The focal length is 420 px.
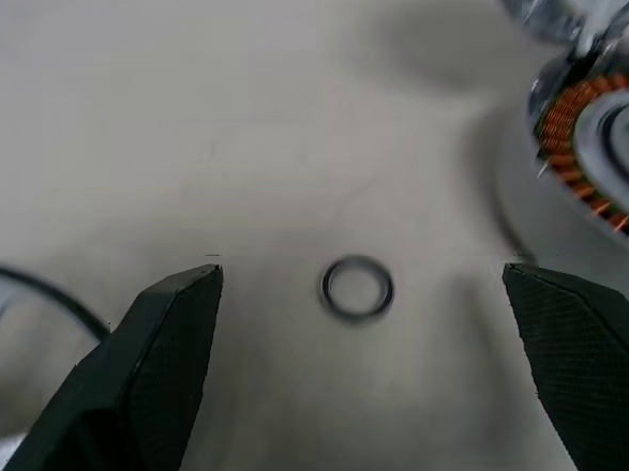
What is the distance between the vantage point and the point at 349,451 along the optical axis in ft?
0.296

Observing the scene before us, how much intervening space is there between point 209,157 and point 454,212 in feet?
0.260

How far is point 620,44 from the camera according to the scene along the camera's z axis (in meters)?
0.127

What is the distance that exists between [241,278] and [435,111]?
0.298 feet

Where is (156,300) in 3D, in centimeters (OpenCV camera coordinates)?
(-2.8, 1.1, 7.3)

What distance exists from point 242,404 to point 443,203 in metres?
0.080

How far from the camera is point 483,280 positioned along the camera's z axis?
112 mm

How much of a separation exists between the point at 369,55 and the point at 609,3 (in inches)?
3.13

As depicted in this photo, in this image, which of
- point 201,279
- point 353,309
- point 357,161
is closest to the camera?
point 201,279

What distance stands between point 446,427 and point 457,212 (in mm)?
61

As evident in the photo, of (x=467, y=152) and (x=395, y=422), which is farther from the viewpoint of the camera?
(x=467, y=152)

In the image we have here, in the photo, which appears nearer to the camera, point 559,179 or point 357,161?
point 559,179

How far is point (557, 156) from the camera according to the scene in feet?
0.357

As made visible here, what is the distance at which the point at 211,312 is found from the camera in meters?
0.091

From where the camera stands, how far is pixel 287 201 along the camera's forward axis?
0.128 meters

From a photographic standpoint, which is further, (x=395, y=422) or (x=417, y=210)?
(x=417, y=210)

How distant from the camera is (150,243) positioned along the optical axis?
11.9cm

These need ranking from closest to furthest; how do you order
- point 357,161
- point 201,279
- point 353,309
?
point 201,279, point 353,309, point 357,161

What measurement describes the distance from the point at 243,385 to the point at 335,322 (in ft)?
0.088

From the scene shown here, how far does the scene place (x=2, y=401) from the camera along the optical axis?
0.319ft

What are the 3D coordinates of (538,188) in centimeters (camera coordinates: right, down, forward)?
(5.8, -1.2, 10.9)

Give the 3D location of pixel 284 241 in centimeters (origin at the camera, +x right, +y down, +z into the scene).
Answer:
(-0.9, 0.2, 12.0)

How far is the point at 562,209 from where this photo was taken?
0.104 metres
